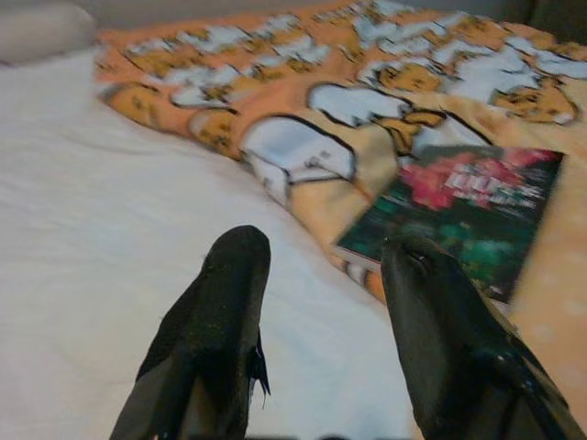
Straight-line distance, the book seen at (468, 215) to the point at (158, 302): 28.2 cm.
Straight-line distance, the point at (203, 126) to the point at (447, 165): 31.5 cm.
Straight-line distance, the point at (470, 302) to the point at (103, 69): 96.2 cm.
